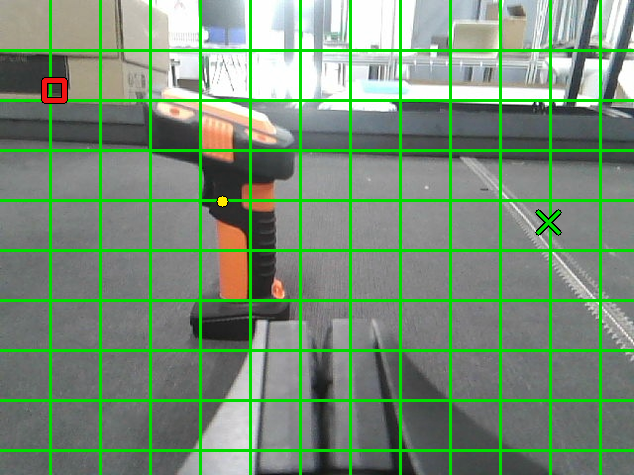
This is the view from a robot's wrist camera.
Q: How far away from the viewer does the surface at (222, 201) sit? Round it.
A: 35 centimeters
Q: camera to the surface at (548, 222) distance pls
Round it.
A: 65 centimeters
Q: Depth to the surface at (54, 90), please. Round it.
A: 100 centimeters
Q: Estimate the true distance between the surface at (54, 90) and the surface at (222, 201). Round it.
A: 84 centimeters
